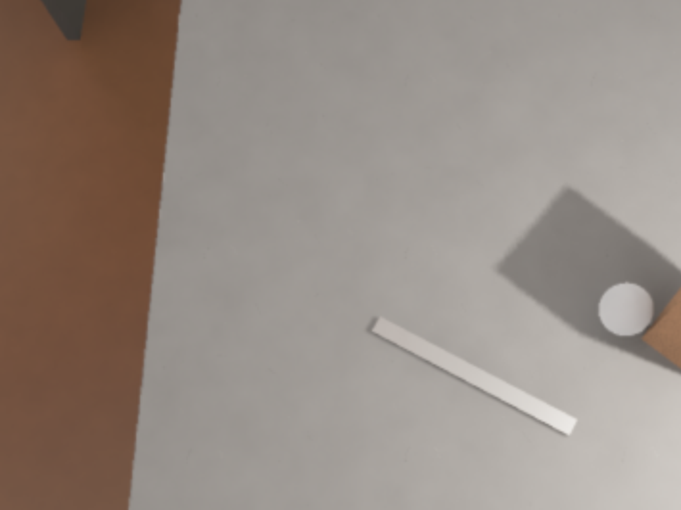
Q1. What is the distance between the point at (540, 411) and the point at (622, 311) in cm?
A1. 13.6

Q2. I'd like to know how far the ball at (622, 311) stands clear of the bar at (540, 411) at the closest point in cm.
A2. 10.2

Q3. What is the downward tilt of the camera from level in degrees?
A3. 67

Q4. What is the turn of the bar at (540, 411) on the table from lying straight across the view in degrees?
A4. 30

